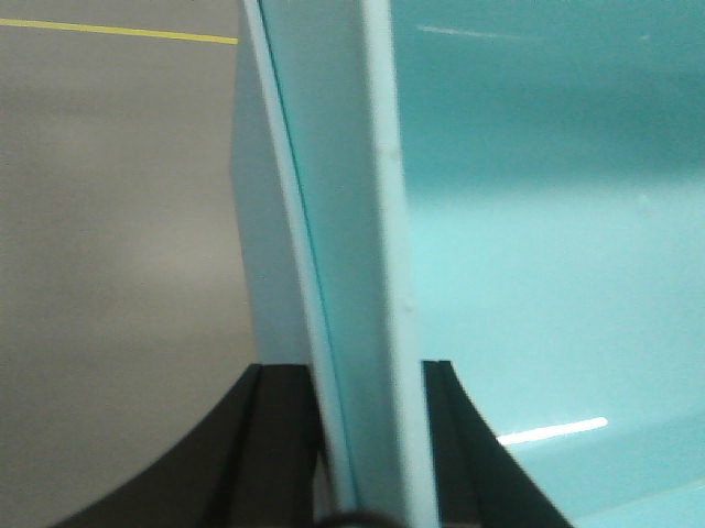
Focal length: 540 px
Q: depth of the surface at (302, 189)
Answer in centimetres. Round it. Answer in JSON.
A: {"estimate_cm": 11}
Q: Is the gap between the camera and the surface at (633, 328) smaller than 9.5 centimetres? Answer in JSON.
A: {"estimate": false}
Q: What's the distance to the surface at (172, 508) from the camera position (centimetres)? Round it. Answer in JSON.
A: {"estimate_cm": 6}
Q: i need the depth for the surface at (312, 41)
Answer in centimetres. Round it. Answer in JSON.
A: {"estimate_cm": 10}
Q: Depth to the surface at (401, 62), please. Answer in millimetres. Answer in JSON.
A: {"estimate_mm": 225}
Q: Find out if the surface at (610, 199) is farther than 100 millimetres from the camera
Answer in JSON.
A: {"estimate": true}
